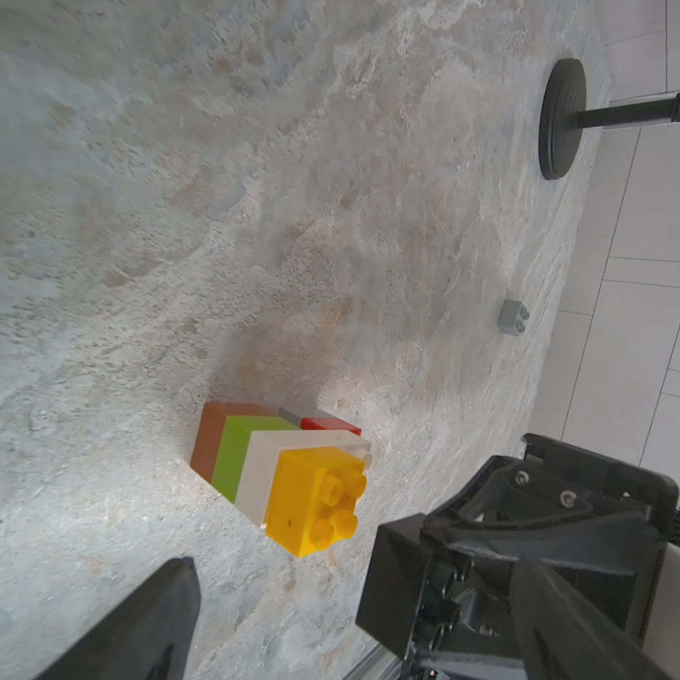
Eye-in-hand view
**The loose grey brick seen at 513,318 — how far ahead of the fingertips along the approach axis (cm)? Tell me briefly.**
I'd say 34.2 cm.

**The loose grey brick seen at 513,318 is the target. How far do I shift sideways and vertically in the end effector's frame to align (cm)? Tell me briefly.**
The gripper should go 18.0 cm right and 7.3 cm down.

